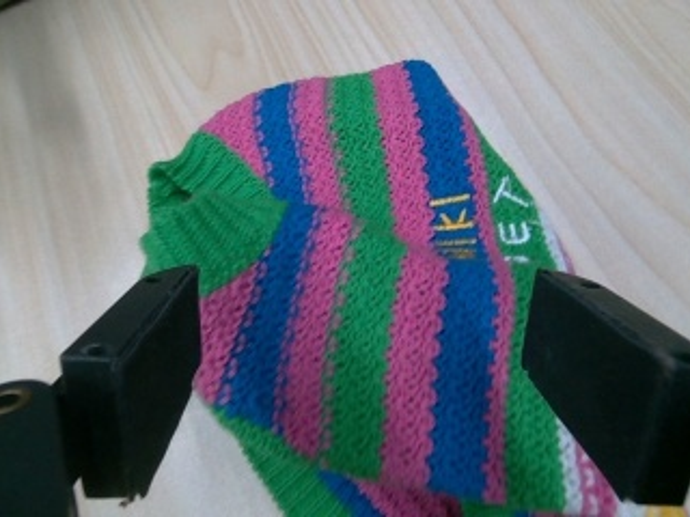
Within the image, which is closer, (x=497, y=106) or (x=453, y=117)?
(x=453, y=117)

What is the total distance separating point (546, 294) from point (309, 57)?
0.17 m

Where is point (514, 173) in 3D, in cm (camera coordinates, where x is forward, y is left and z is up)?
(17.3, -6.1, 3.1)

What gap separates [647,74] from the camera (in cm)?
19.6

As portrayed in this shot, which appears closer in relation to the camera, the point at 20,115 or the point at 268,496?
the point at 268,496

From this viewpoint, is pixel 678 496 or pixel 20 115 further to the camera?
pixel 20 115

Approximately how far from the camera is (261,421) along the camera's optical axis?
14.8 centimetres

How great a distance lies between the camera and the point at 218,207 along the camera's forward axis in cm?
16.8

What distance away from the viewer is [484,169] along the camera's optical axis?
171 mm

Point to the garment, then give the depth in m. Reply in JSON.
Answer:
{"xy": [378, 324], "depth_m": 0.151}

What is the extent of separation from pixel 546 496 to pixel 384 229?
0.305 feet

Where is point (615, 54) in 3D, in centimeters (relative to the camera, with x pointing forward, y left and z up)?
(20.0, -11.2, 8.4)

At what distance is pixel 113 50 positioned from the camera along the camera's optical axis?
0.23 m

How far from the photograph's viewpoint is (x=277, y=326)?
0.501 ft

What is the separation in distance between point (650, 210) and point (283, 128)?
139 millimetres

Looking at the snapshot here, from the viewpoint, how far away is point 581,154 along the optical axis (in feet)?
0.61

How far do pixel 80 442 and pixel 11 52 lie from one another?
0.26 meters

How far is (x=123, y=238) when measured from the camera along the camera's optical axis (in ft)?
0.64
